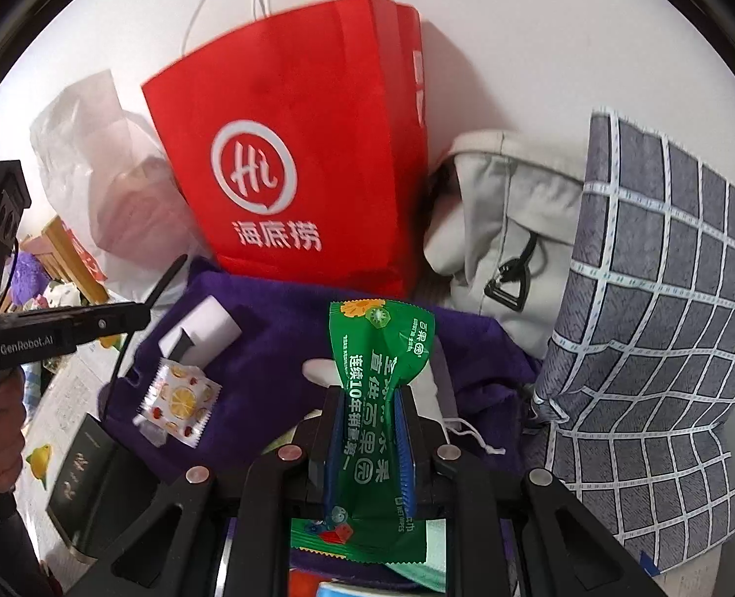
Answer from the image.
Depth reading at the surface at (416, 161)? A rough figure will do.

227mm

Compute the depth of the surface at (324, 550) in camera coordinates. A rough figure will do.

76mm

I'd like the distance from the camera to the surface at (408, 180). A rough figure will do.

216mm

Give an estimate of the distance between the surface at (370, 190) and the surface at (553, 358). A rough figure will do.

162mm

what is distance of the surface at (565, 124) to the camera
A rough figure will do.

201mm

